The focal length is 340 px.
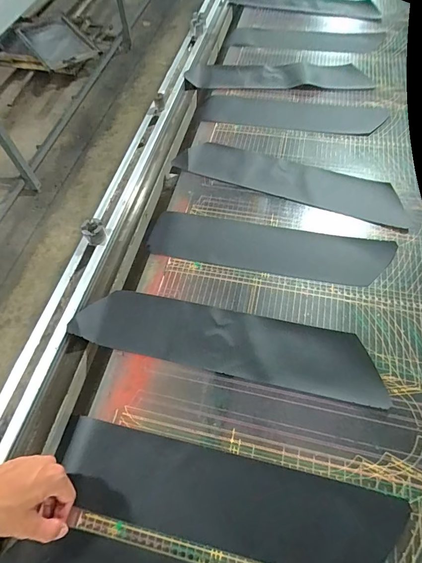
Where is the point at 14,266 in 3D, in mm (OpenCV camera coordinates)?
(-866, -64, 1489)

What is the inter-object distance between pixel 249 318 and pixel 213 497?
0.819 feet

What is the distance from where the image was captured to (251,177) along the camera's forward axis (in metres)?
0.671

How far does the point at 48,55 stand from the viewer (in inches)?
65.36

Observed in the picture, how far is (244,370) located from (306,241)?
256 mm

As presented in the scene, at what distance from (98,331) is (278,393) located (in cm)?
29.1

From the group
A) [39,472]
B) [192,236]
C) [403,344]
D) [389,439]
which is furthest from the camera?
[192,236]

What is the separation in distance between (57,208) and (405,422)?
1.599 metres

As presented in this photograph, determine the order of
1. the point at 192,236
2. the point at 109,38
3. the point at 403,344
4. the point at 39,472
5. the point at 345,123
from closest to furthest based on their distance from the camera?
the point at 39,472 → the point at 403,344 → the point at 192,236 → the point at 345,123 → the point at 109,38

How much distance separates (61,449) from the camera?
47.1 cm

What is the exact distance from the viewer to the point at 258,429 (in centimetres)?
46.6

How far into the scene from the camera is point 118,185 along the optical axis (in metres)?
0.677

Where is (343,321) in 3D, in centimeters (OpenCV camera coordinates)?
(20.8, 6.3, 53.0)

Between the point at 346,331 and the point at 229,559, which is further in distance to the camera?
the point at 346,331

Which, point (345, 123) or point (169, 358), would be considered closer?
point (169, 358)

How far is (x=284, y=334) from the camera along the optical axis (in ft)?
1.725

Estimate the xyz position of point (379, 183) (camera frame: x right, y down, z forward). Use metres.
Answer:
(0.325, -0.188, 0.653)

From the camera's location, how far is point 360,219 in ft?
2.011

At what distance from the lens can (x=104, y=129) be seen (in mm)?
1664

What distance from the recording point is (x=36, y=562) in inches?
15.48

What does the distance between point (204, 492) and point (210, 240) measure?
0.394 metres

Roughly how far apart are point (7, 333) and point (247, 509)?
1277 millimetres

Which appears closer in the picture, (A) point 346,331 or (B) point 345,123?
(A) point 346,331
